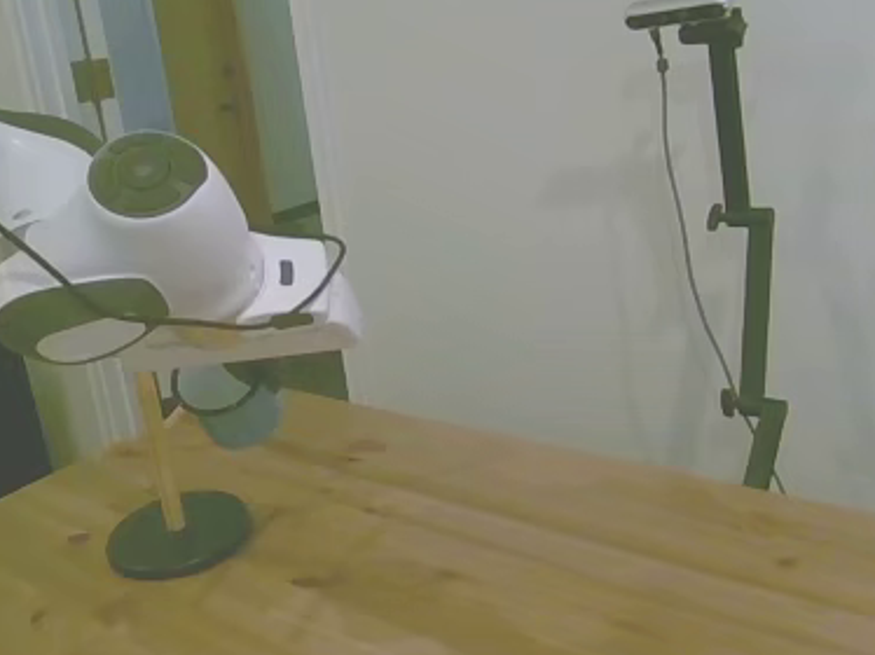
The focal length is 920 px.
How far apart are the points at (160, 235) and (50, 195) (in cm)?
9.8
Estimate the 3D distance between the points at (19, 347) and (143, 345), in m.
0.147
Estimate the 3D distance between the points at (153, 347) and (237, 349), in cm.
6.7
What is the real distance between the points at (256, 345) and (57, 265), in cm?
21.2
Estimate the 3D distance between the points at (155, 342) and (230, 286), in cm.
13.5
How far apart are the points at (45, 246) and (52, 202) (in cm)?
4.3
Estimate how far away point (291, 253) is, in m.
0.695
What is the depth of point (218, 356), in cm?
76.0
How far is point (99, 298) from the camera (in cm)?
57.6
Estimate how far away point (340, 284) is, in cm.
72.1
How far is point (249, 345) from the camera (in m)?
0.745
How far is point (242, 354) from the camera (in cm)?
75.9
